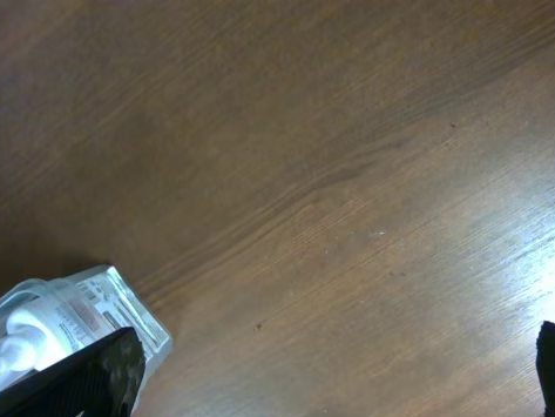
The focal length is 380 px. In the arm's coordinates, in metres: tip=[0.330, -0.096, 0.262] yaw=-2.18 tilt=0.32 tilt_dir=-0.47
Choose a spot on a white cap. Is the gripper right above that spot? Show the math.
White cap: pixel (4, 360)
Spot straight below the gripper: (340, 213)
Error right in the image ≈ -0.242 m
Error up in the image ≈ -0.094 m
Image right, in the arm's axes = (cos(yaw), sin(yaw)) = (cos(-2.18), sin(-2.18)) = (-0.572, -0.820)
Image up, in the arm's axes = (-sin(yaw), cos(yaw)) = (0.820, -0.572)
Move = error right * image right + error up * image up = -0.242 * (-0.572, -0.820) + (-0.094) * (0.820, -0.572) = (0.061, 0.252) m
New position = tip + move = (0.330, -0.096) + (0.061, 0.252) = (0.391, 0.156) m
Length of the move = sqrt(0.061^2 + 0.252^2) = 0.259 m
Lined up (within 0.02 m)? 0.259 >= 0.02, so no
